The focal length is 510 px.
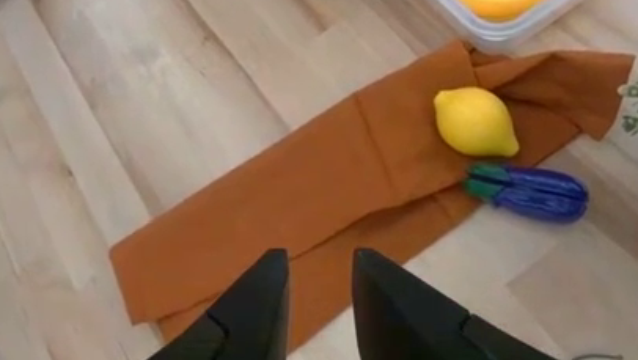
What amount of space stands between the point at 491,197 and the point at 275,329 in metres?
0.294

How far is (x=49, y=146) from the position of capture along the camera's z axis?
1.561ft

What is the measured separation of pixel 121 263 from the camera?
0.393 m

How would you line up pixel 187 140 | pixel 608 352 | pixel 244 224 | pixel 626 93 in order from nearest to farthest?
1. pixel 626 93
2. pixel 608 352
3. pixel 244 224
4. pixel 187 140

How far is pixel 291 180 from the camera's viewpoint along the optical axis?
39.2cm

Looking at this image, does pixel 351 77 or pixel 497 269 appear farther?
pixel 351 77

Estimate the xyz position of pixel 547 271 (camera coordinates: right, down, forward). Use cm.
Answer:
(14.8, 6.0, 34.2)

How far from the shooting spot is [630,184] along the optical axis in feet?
1.136

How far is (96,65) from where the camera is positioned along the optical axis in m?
0.490

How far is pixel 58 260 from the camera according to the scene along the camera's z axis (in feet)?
1.422

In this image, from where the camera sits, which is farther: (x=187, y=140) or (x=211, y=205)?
(x=187, y=140)

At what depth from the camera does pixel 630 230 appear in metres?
0.338

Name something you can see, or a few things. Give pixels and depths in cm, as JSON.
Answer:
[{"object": "yellow lemon", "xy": [476, 120], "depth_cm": 34.4}]

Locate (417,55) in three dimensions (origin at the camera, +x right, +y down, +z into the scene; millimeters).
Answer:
(76, -98, 408)

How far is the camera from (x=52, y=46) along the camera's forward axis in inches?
20.26

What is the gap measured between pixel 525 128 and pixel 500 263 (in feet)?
0.315

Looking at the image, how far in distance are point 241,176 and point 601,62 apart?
0.256 metres

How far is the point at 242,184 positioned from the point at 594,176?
0.817ft
